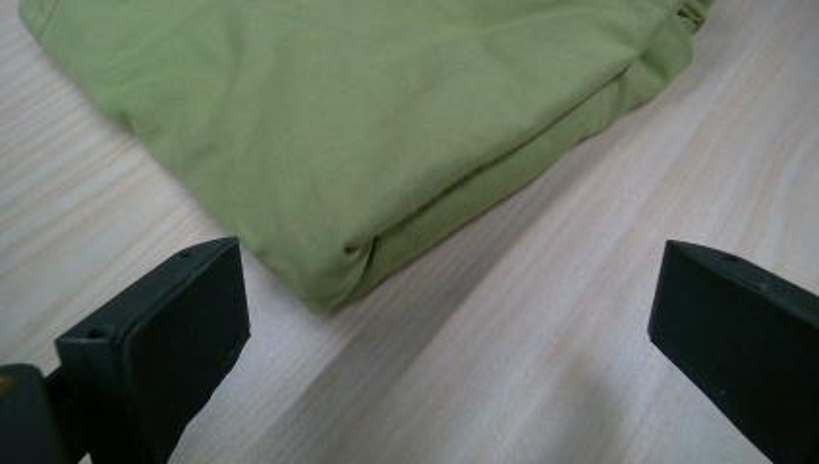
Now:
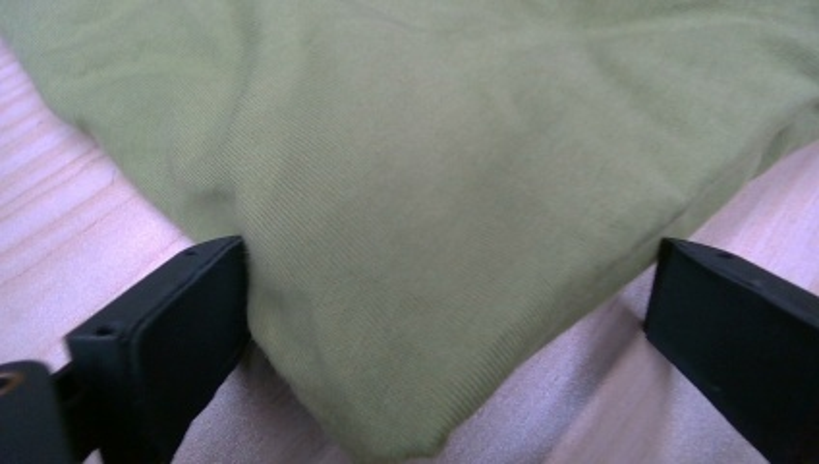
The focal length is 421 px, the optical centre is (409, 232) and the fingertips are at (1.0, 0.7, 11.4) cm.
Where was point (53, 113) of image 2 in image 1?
[101, 114]
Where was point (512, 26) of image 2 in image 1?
[430, 29]
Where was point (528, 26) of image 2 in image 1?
[442, 29]
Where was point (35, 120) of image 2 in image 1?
[86, 123]
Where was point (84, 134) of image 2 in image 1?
[123, 127]
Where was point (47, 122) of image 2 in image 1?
[95, 123]
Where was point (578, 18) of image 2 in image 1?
[478, 20]
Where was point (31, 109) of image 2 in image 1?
[84, 115]
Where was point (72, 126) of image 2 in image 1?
[115, 122]
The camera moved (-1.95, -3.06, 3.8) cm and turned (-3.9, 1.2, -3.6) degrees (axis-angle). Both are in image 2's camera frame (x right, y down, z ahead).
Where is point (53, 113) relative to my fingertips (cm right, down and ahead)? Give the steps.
Match in image 1: (101, 114)
Lens distortion: small
With the camera's turn undone = (101, 114) rotated by (3.9, -1.2, 3.6) degrees = (89, 60)
Shift in y = 60 - 113 = -53 px
Pixels from centre = 60 - 232 = -172 px
Depth = (focal length * move down - pixels from centre * move ahead) / shift = (421 * (-3.06) - (-172) * 3.8) / (-53) = (-1288.26 - (-653.6)) / (-53) = -634.66 / (-53) = 12.0 cm
Right of the camera: about -10.3 cm
Down from the camera: about -3.4 cm
From the fingertips = (right, down, depth) - fingertips = (-10.3, -3.4, 12.0) - (1.0, 0.7, 11.4) = (-11.3, -4.1, 0.6) cm
Is that point where the fingertips would close? no
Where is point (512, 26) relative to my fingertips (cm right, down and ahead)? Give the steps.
Match in image 1: (430, 29)
Lens distortion: small
With the camera's turn undone = (430, 29) rotated by (3.9, -1.2, 3.6) degrees = (436, -6)
Shift in x = 436 - 512 = -76 px
Pixels from centre = 436 - 409 = 27 px
Depth = (focal length * move right - pixels from centre * move ahead) / shift = (421 * (-1.95) - 27 * 3.8) / (-76) = (-820.95 - 102.6) / (-76) = -923.55 / (-76) = 12.2 cm
Right of the camera = (x - centre x) * depth / focal length = (512 - 409) * 12.2 / 421 = 3.0 cm
Down from the camera = (y - centre y) * depth / focal length = (26 - 232) * 12.2 / 421 = -6.0 cm
From the fingertips = (right, down, depth) - fingertips = (3.0, -6.0, 12.2) - (1.0, 0.7, 11.4) = (2.0, -6.7, 0.8) cm
Is that point where the fingertips would close? no
